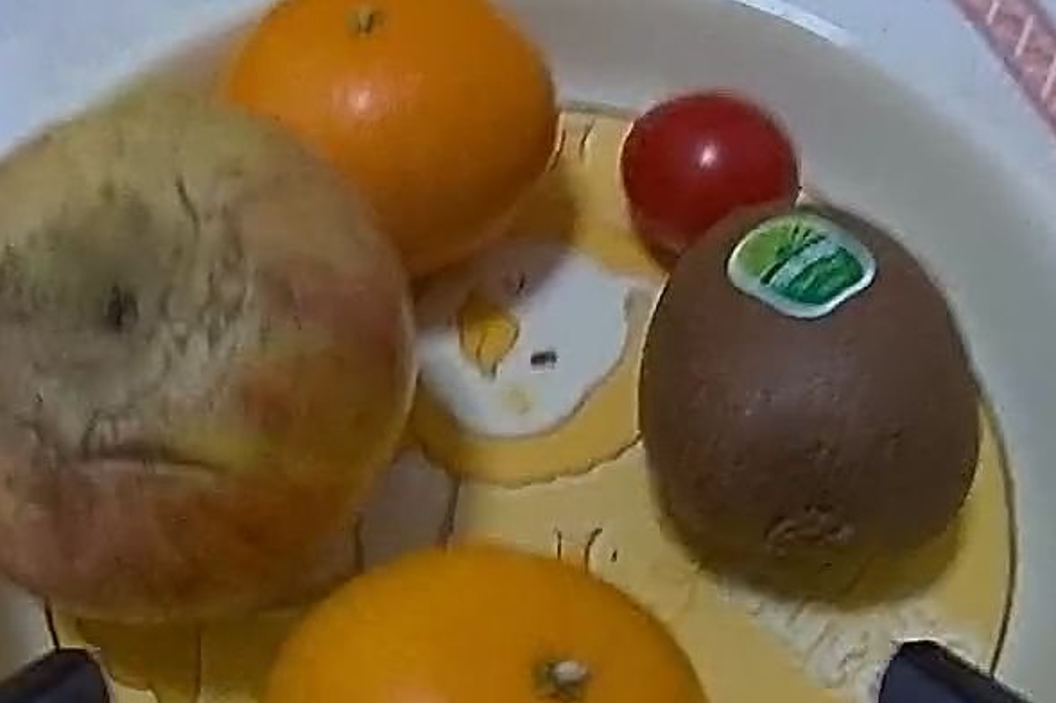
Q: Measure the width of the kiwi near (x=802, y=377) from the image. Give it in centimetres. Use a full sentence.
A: From the image, the width of the kiwi near (x=802, y=377) is estimated at 5.1 centimetres.
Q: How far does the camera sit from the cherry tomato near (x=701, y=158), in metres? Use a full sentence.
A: Looking through the camera, the cherry tomato near (x=701, y=158) is about 0.232 metres away.
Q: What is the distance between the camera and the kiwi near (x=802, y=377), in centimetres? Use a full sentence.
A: From the viewpoint of this photo, the kiwi near (x=802, y=377) is 18.7 centimetres away.
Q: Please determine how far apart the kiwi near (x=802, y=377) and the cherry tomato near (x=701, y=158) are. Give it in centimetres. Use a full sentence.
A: The segment joining the kiwi near (x=802, y=377) and the cherry tomato near (x=701, y=158) has a length of 5.9 centimetres.
